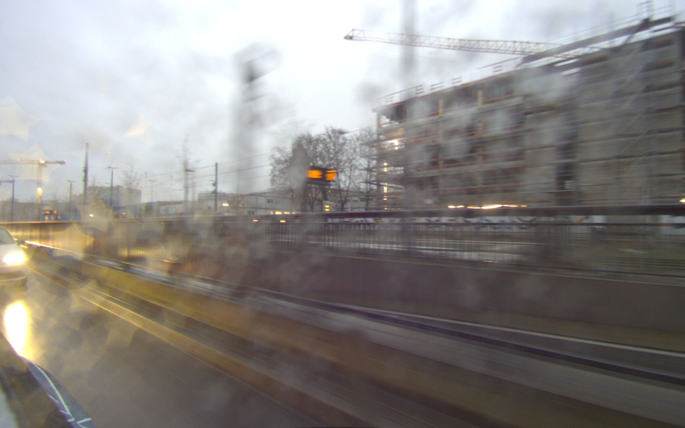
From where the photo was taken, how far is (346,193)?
77.6 metres

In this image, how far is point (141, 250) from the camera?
6747 mm

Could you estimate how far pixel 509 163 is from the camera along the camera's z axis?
140 feet

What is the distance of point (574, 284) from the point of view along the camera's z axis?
673cm

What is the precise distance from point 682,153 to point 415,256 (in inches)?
1505

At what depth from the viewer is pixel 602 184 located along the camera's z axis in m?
35.9

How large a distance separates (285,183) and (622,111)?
54.8 m

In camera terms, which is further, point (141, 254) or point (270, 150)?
point (270, 150)

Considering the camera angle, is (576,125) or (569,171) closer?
(576,125)

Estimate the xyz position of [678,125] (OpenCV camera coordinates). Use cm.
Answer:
(3155, -791, 3290)

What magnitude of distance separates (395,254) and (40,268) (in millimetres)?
10672

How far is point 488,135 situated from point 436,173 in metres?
8.70

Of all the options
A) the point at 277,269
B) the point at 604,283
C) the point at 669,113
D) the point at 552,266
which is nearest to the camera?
the point at 604,283

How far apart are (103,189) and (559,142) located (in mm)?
47002

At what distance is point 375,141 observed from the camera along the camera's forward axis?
54.4 meters

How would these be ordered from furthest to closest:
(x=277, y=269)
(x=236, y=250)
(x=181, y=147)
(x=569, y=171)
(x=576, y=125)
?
(x=569, y=171)
(x=576, y=125)
(x=181, y=147)
(x=236, y=250)
(x=277, y=269)

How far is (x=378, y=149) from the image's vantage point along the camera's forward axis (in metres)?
56.3

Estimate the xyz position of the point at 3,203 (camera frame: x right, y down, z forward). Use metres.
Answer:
(-8.22, -0.22, 8.76)

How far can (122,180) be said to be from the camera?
2806 centimetres

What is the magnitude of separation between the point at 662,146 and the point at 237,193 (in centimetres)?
4563

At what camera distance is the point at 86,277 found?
8249 mm

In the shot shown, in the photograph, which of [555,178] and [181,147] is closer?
[181,147]

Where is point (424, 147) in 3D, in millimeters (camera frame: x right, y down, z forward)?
(11912, -8732, 48743)
